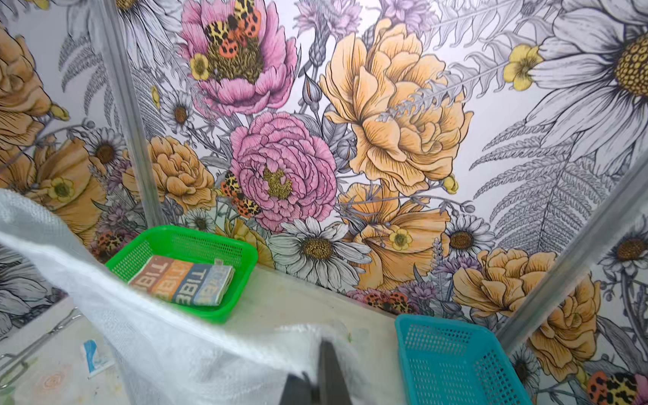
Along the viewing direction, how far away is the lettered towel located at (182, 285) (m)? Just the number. 0.710
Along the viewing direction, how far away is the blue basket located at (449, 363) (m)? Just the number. 0.687
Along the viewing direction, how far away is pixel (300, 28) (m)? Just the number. 0.556
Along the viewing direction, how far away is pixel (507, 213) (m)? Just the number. 0.585
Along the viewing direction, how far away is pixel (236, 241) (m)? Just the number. 0.809
